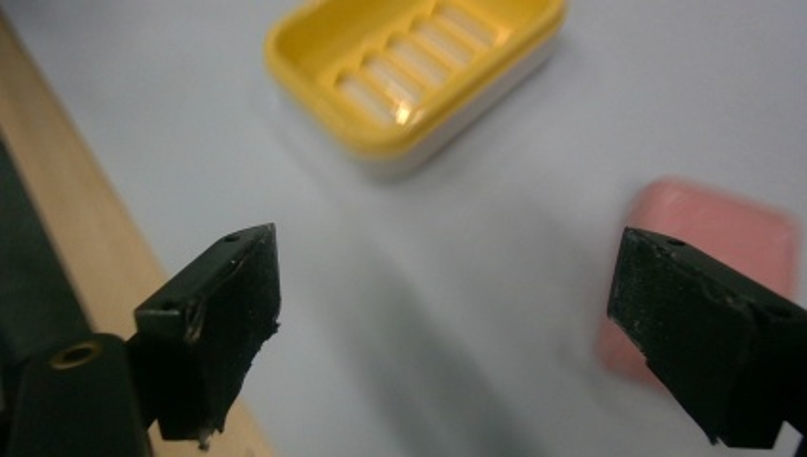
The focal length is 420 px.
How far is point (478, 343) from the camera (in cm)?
16.9
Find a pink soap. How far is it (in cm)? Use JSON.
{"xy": [741, 231], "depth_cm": 14.8}
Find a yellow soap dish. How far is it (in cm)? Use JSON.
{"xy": [396, 69], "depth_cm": 21.2}
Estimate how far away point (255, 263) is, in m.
0.081
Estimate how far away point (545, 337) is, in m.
0.168
